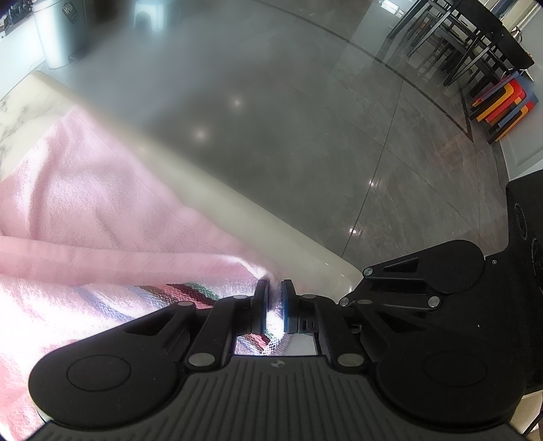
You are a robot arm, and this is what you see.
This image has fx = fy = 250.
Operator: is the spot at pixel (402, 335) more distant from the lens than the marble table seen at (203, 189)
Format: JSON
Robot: {"value": false}
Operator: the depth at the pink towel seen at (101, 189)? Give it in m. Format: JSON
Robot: {"value_m": 0.179}
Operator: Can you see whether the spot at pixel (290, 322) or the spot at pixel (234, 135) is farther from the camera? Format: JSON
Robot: {"value": "spot at pixel (234, 135)"}
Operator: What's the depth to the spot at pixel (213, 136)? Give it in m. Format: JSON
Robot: {"value_m": 0.715}
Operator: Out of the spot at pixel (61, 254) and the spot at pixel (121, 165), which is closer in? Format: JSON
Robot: {"value": "spot at pixel (61, 254)"}
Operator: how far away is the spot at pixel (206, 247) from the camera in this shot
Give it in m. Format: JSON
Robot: {"value_m": 0.187}
